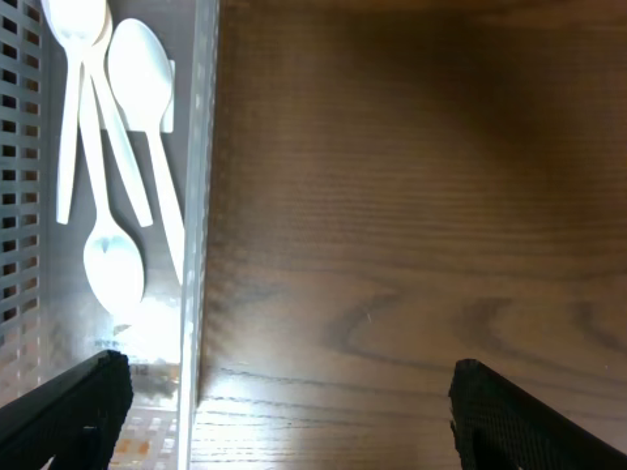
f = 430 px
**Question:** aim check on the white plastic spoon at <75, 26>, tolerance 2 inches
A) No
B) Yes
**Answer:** A

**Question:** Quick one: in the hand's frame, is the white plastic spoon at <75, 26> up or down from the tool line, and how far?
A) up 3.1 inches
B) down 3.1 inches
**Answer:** A

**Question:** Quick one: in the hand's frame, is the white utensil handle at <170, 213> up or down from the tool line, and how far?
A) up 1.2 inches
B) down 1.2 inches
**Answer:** B

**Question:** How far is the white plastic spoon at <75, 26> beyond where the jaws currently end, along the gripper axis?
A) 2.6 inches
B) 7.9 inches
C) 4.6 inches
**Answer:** B

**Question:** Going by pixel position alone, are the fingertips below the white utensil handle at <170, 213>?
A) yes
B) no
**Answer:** A

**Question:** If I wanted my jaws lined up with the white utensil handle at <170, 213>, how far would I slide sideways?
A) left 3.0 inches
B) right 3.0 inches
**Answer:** A

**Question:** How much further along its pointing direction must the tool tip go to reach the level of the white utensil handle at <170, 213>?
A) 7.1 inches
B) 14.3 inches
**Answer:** A

